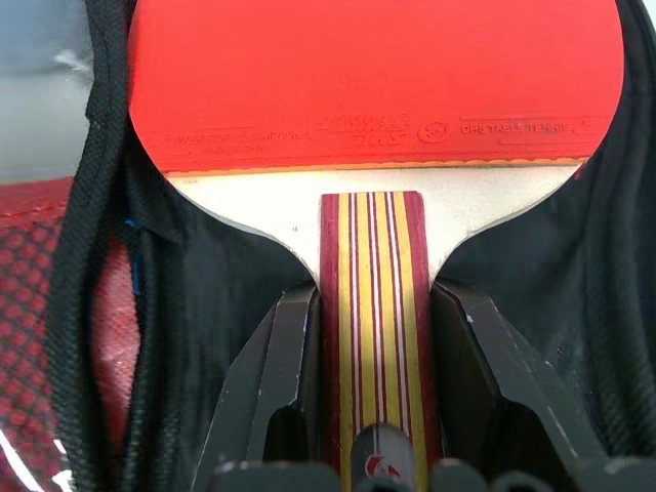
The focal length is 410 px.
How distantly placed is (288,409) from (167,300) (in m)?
0.061

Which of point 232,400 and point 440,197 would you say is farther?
point 440,197

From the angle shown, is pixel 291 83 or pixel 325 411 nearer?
pixel 325 411

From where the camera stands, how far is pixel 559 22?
11.4 centimetres

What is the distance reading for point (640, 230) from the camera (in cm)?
11.8

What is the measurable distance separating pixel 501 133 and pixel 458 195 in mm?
21

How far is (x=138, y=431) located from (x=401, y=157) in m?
0.092

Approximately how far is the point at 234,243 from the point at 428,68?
73mm

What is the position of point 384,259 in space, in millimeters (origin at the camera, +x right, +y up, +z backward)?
(14, -3, -91)

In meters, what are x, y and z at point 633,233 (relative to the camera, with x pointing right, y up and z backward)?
(0.091, 0.004, -0.117)

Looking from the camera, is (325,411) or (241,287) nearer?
(325,411)

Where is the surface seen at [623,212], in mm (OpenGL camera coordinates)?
(91, 10, -121)

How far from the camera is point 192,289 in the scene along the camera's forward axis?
111 mm

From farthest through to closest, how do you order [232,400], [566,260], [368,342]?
[566,260] → [368,342] → [232,400]

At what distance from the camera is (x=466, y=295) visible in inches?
3.06

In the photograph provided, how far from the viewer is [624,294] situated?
4.28 inches

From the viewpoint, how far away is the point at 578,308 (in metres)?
0.111

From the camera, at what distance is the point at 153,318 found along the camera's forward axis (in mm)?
104

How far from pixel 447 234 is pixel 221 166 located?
0.060 metres

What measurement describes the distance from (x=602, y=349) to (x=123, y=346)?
124 mm

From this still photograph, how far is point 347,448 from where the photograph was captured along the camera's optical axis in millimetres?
76

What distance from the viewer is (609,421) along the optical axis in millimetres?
99

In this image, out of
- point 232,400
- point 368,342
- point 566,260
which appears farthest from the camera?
point 566,260
